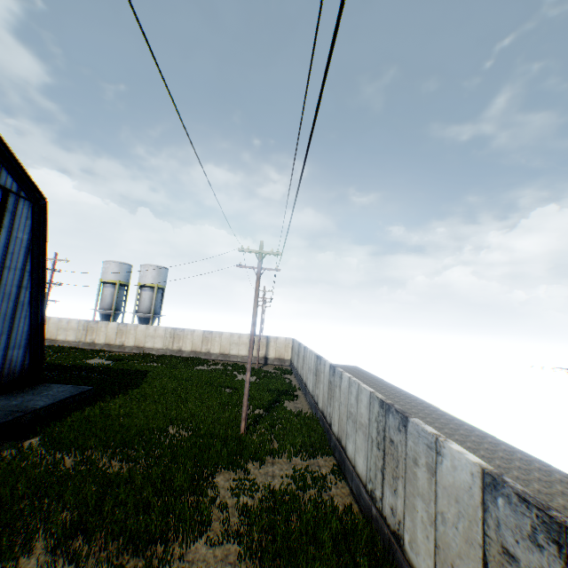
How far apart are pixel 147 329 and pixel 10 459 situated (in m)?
28.5

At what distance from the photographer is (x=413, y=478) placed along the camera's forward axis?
6.38 meters

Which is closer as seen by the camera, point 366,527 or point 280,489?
point 366,527

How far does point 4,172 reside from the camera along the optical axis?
14328 mm

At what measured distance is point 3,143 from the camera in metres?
13.8

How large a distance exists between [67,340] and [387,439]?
42.0 m

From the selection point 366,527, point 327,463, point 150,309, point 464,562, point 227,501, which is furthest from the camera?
point 150,309

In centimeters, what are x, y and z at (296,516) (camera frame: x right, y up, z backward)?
(39, -708, -866)

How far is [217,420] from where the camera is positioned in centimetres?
1536

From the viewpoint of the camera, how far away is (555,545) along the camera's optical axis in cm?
332

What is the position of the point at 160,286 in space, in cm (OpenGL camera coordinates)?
(-1939, -35, -4447)

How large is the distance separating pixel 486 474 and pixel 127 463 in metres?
11.7

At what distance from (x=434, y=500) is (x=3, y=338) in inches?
801

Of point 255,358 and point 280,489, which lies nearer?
point 280,489

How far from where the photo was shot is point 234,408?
1714 cm

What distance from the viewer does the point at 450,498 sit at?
5133 mm

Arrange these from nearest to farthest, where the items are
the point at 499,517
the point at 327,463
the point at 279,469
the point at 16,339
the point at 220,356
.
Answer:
the point at 499,517
the point at 279,469
the point at 327,463
the point at 16,339
the point at 220,356

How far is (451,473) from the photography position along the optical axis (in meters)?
5.17

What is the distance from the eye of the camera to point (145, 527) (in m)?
7.10

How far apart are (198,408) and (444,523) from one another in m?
14.0

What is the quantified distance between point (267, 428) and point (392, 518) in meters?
8.73

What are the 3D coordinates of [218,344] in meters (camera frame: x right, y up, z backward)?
(-8.61, -8.02, -37.47)

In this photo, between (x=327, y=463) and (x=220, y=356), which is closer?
(x=327, y=463)
